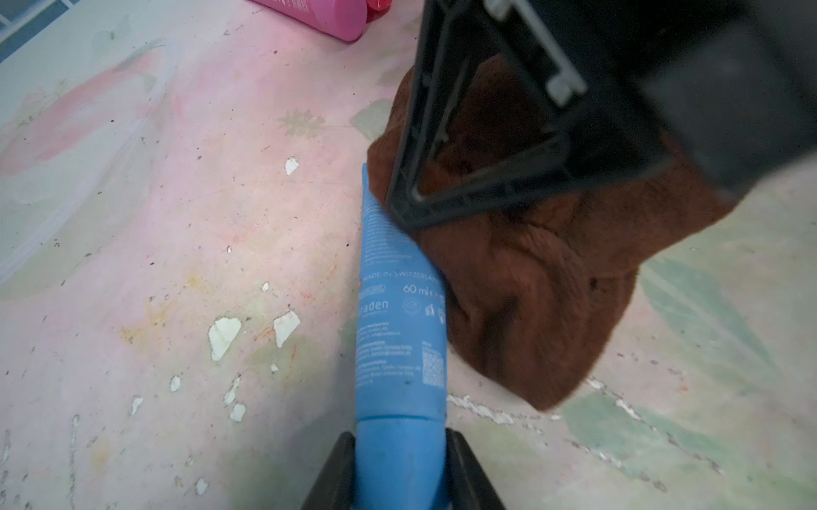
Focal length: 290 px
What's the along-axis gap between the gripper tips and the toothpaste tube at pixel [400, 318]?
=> That'd be 0.011m.
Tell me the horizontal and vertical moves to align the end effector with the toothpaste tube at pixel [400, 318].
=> Shift it 0.000m to the left and 0.035m up.
